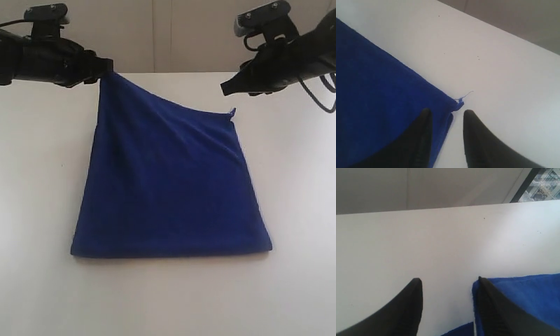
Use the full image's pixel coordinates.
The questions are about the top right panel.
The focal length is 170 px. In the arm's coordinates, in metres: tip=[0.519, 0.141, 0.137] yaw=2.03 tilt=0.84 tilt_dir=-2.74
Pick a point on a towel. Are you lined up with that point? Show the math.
Towel: pixel (378, 80)
Spot straight below the gripper: (438, 144)
Error right in the image ~ -0.096 m
Error up in the image ~ 0.092 m
Image right, in the arm's axes = (cos(yaw), sin(yaw)) = (cos(2.03), sin(2.03)) = (-0.443, 0.896)
Image up, in the arm's axes = (-sin(yaw), cos(yaw)) = (-0.896, -0.443)
Move = error right * image right + error up * image up = -0.096 * (-0.443, 0.896) + 0.092 * (-0.896, -0.443) = (-0.040, -0.127) m
Target = tip + move = (0.519, 0.141) + (-0.040, -0.127) = (0.479, 0.014) m
Length of the move = sqrt((-0.040)**2 + (-0.127)**2) = 0.133 m
Lined up (within 0.02 m)? 0.133 >= 0.02, so no
